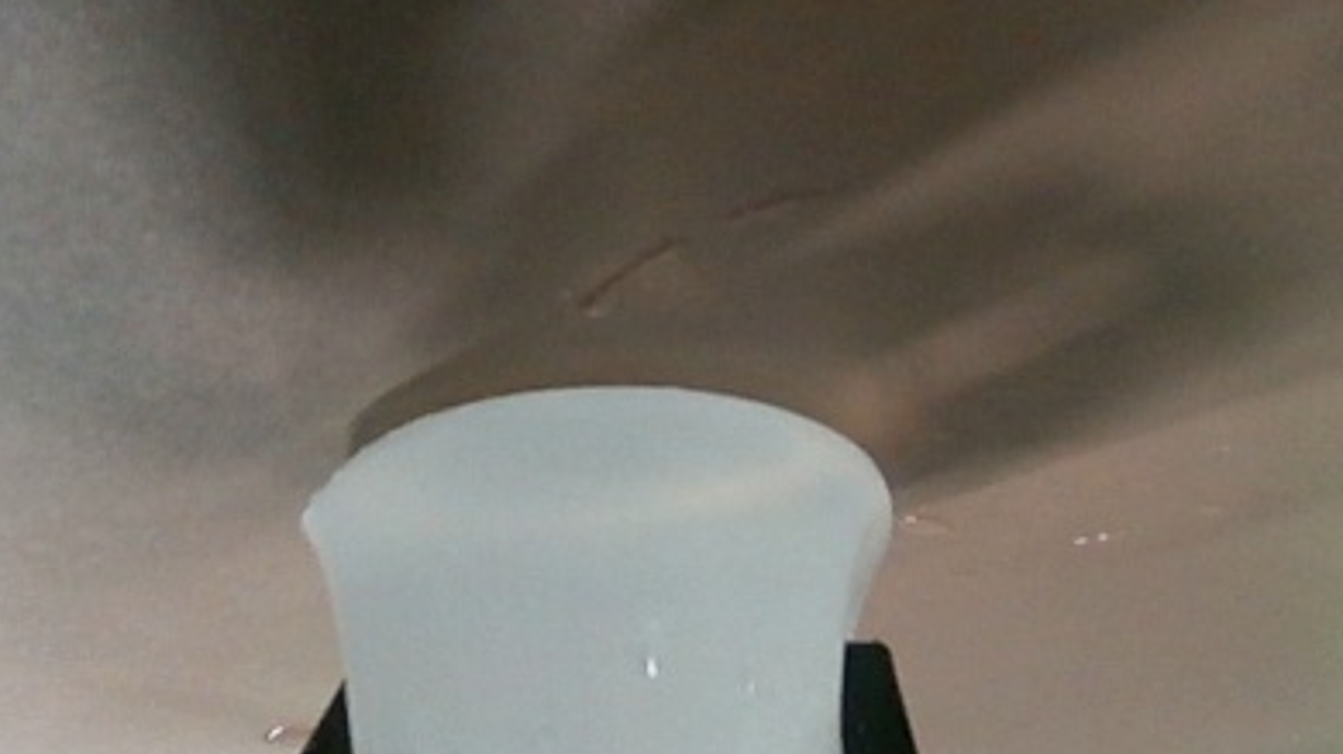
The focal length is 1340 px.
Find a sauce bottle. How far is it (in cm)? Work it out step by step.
Position in the image: (597, 662)
Edges: (349, 710), (838, 710)
Span in the image = 838 - 349 = 489 px
Actual span ≈ 4.9 cm
Depth = focal length · actual span / span in the image = 1340 · 4.9 / 489 = 13.4 cm
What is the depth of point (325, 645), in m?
0.218
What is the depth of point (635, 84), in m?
0.091
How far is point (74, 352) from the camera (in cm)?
12.3
